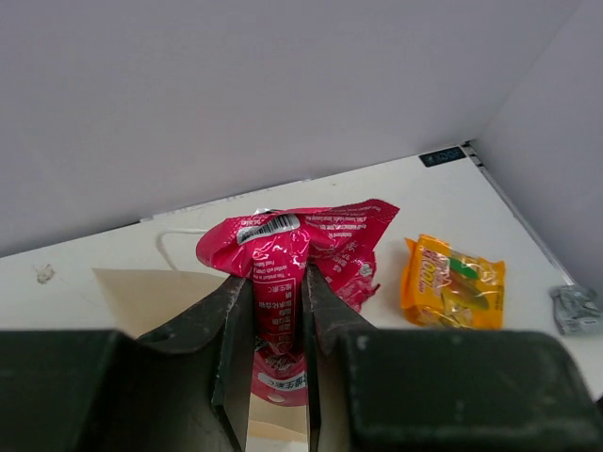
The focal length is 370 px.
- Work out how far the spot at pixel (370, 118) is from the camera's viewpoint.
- The camera sees the spot at pixel (370, 118) at a depth of 64.1 cm.
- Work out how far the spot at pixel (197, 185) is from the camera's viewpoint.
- The camera sees the spot at pixel (197, 185) at a depth of 62.8 cm.
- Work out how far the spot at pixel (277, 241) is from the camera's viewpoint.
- The camera sees the spot at pixel (277, 241) at a depth of 12.4 cm.
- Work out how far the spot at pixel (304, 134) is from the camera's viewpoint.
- The camera sees the spot at pixel (304, 134) at a depth of 61.6 cm.
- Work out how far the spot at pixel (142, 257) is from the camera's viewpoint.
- The camera sees the spot at pixel (142, 257) at a depth of 60.0 cm.
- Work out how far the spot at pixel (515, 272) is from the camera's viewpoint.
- The camera sees the spot at pixel (515, 272) at a depth of 66.2 cm.
